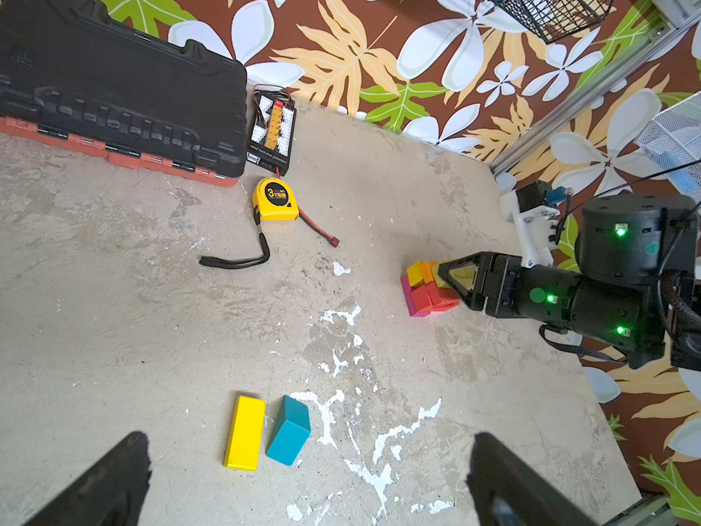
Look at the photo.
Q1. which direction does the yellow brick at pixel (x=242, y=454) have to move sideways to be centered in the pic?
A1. right

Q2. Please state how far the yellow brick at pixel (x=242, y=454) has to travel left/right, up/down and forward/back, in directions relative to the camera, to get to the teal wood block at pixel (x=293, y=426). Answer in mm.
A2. 47 to the right, 16 up, 18 forward

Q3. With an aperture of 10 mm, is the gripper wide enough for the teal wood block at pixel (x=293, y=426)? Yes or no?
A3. no

